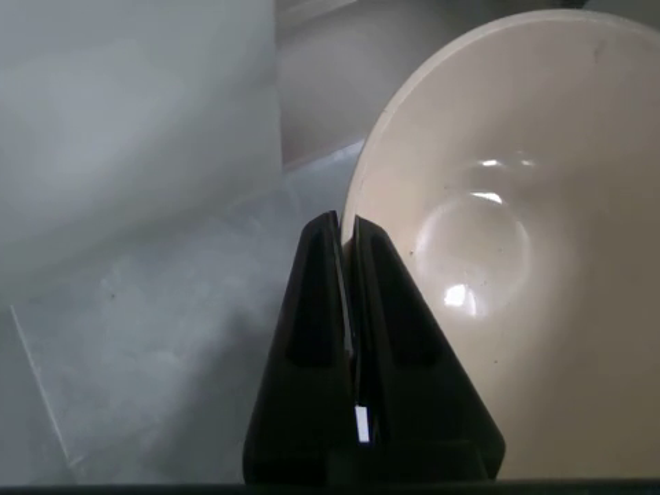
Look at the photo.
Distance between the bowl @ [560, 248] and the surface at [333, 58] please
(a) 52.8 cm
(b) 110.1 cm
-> (a)
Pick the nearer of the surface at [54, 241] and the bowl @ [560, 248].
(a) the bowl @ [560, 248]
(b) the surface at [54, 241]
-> (a)
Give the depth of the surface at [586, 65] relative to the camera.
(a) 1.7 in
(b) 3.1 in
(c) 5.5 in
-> (c)
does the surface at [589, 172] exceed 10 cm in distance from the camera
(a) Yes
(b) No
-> (a)
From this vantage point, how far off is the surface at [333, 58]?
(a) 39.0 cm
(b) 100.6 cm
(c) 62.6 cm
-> (c)
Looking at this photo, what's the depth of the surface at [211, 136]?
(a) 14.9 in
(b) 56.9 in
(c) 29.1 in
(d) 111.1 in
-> (a)
